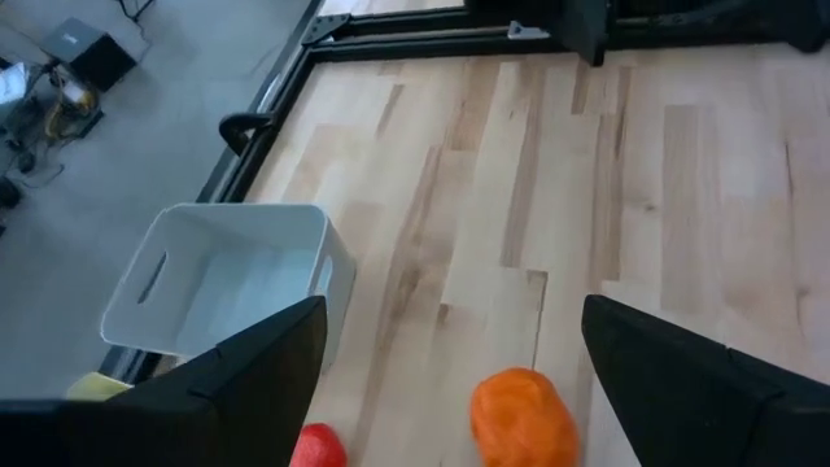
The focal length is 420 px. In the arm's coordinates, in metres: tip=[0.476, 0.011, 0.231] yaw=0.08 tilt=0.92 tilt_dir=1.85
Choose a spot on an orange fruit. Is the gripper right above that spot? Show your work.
Orange fruit: at (521, 415)
Going straight down, the gripper lands at: (509, 415)
Offset right in the picture ~ 0.008 m
Offset up in the picture ~ -0.002 m
Picture right, in the arm's axes = (cos(yaw), sin(yaw)) = (cos(0.08), sin(0.08)) = (0.997, 0.080)
Picture up, in the arm's axes = (-sin(yaw), cos(yaw)) = (-0.080, 0.997)
Move = offset right * picture right + offset up * picture up = 0.008 * (0.997, 0.080) + (-0.002) * (-0.080, 0.997) = (0.008, -0.001) m
New position = tip + move = (0.476, 0.011) + (0.008, -0.001) = (0.484, 0.010) m
Distance to move = sqrt(0.008**2 + (-0.001)**2) = 0.008 m
Lined up (within 0.02 m)? 0.008 < 0.02, so yes
